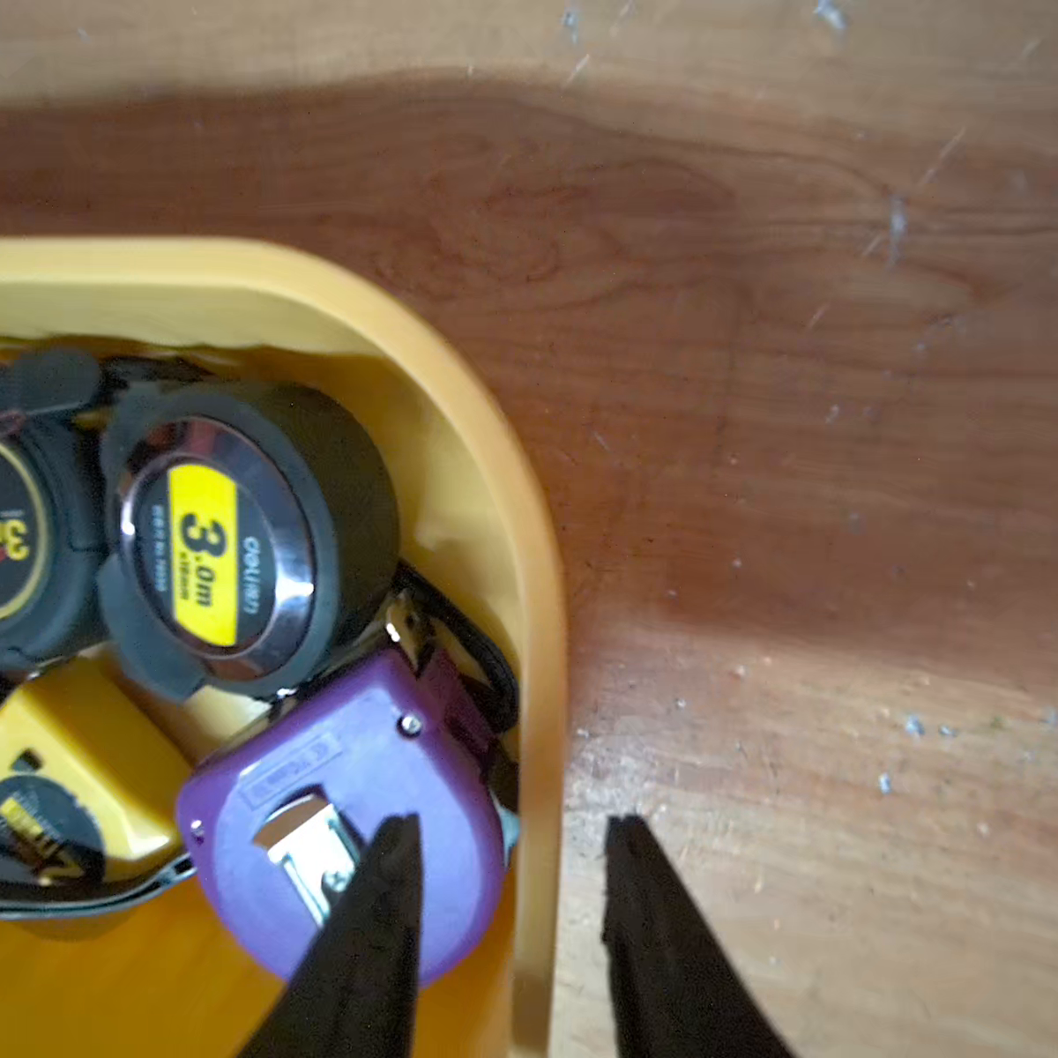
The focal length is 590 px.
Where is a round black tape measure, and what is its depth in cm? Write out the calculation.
Location: (252, 497)
Edges: (248, 383), (248, 694)
Span in the image = 694 - 383 = 311 px
Physical span ≈ 5.7 cm
Distance from the camera = focal length * physical span / span in the image = 590 * 5.7 / 311 = 10.8 cm
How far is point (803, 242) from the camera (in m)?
0.127
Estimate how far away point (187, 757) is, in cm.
16.4
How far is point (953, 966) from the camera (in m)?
0.140
